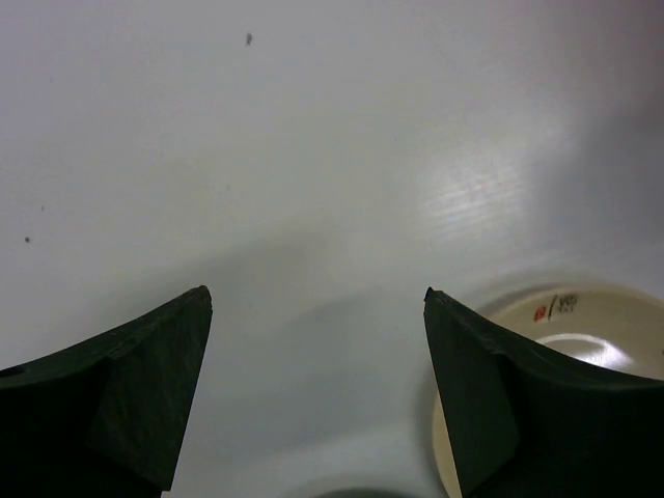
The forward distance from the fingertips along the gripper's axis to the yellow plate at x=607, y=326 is 2.0 centimeters.
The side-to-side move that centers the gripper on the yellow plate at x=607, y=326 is 14.7 centimeters to the right.
